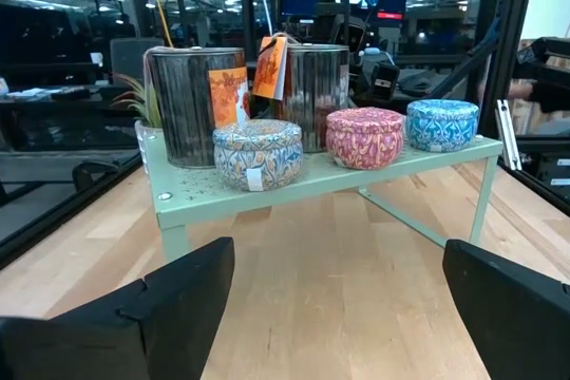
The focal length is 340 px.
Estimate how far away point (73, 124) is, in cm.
329.2
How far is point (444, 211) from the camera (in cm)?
49.4
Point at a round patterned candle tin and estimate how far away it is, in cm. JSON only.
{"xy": [257, 144], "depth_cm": 21.5}
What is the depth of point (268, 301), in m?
0.331
